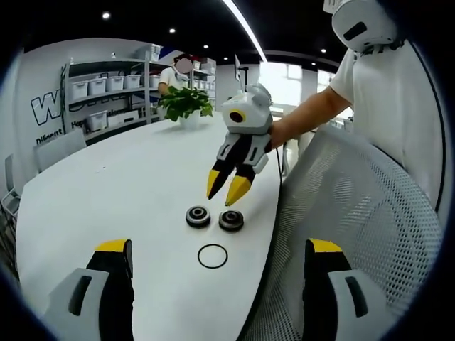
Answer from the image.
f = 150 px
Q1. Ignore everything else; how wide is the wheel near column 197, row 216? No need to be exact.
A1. 4 centimeters wide.

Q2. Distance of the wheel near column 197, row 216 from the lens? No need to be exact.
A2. 25 centimeters or so.

